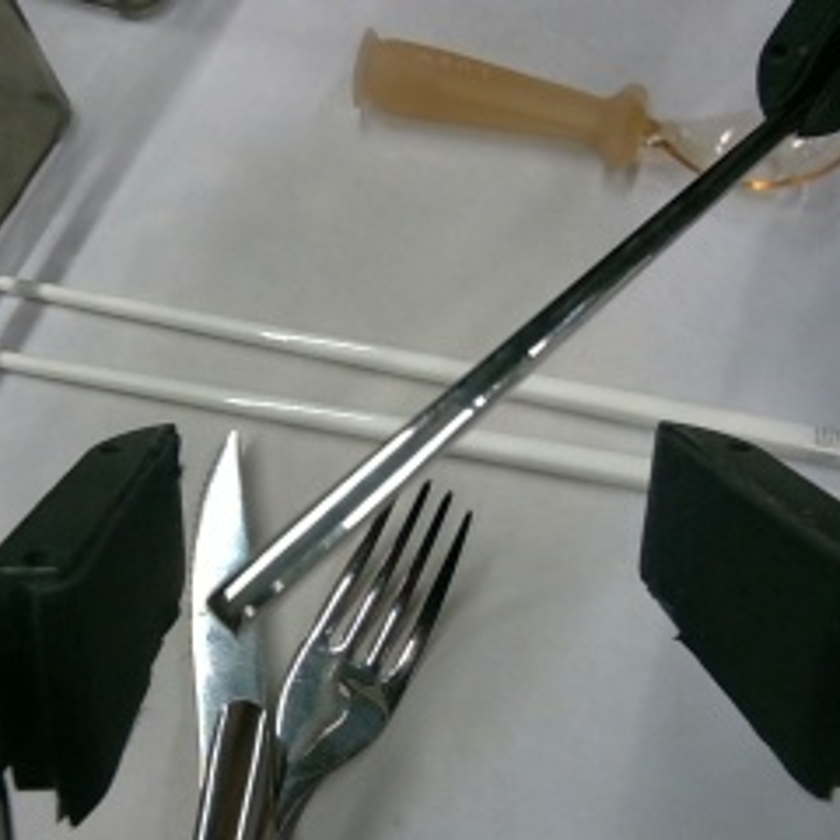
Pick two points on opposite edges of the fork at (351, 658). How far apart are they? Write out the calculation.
Physical size ≈ 2.2 cm
Endpoints: (310, 638), (404, 685)
Size in pixels = √((404 - 310)² + (685 - 638)²) = 105 px
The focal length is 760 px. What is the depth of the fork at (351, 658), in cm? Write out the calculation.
Depth = focal length · physical size / size in pixels = 760 · 2.2 / 105 = 15.9 cm
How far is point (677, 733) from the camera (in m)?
0.155
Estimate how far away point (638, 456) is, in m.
0.175
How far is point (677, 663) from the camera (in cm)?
16.0
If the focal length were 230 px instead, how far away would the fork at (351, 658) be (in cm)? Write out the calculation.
Depth = focal length · physical size / size in pixels = 230 · 2.2 / 105 = 4.8 cm
